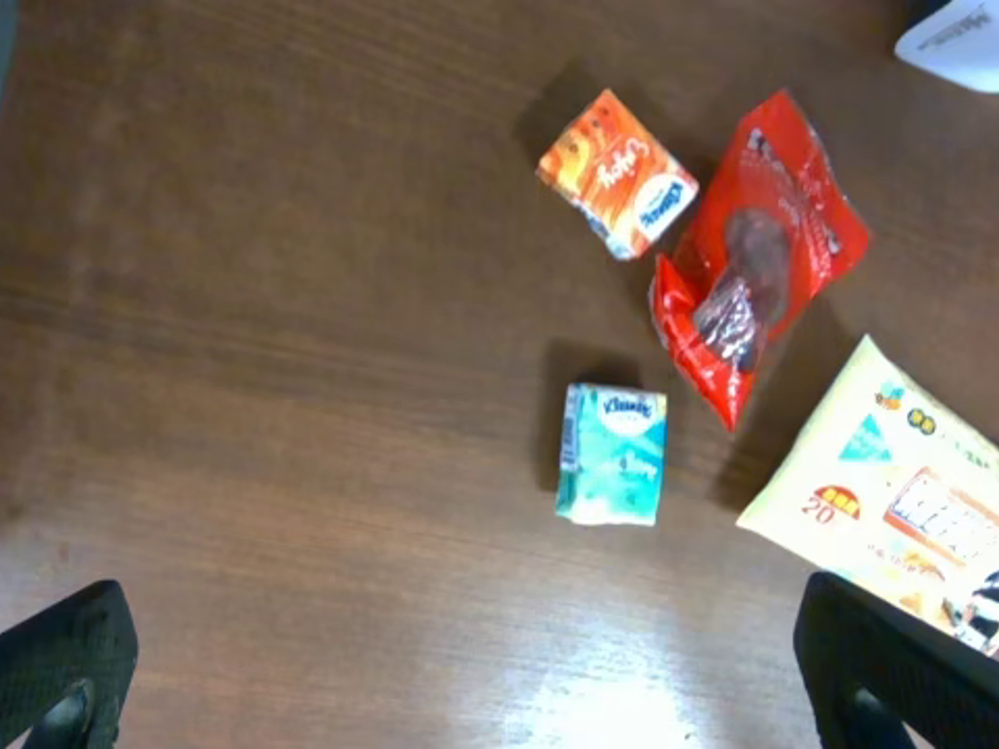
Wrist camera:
1. Suppose a calibration error shifted a marker from the red snack packet at pixel (775, 238) to the orange packet at pixel (608, 167). In which direction is the shift, right or left?
left
2. Nudging the orange packet at pixel (608, 167) sideways with fingers on its right side in the camera's view: toward the gripper or away from the gripper?
toward the gripper
3. Does the red snack packet at pixel (775, 238) appear somewhere other than right of the photo's centre?
no
